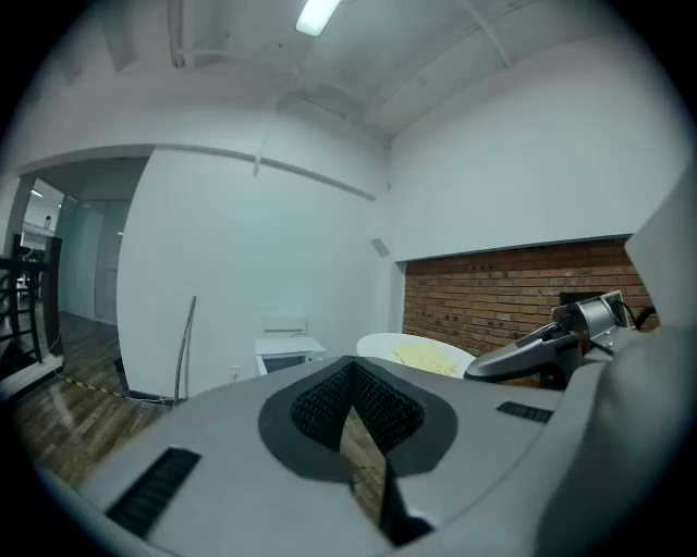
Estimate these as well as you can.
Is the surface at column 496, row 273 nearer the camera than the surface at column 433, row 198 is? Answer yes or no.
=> Yes.
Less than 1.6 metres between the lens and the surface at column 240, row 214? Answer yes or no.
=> Yes.
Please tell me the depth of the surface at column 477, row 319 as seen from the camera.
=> 1.01 metres.
